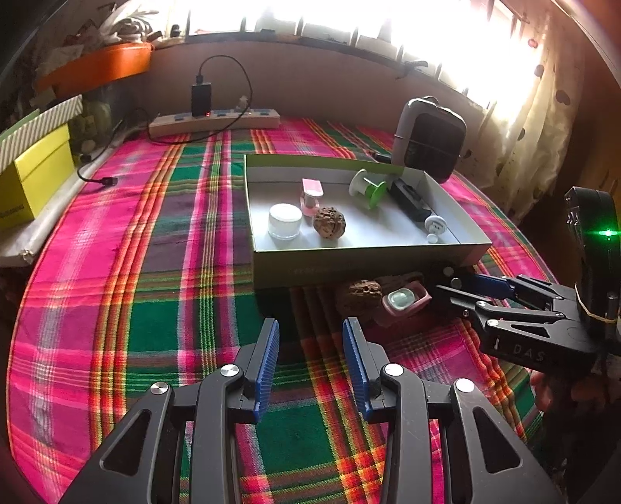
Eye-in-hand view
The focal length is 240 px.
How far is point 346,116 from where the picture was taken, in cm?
54.5 centimeters
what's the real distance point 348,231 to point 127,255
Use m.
0.197 meters
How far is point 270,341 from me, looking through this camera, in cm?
9.7 centimeters
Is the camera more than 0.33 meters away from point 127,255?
No
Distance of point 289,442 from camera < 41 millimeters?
No
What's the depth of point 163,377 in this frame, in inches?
4.2 inches
